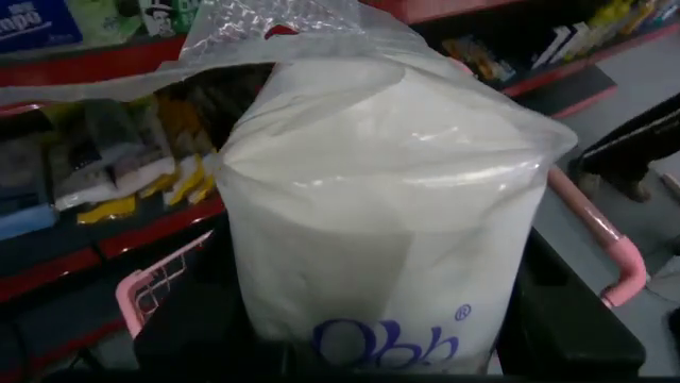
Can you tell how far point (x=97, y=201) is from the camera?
roughly 66.6 cm
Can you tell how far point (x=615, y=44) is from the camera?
roughly 134.7 cm
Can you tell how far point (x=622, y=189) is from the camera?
roughly 166.1 cm
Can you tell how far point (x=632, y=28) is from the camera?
roughly 138.1 cm
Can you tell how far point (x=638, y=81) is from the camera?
roughly 205.9 cm
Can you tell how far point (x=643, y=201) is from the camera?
roughly 165.9 cm
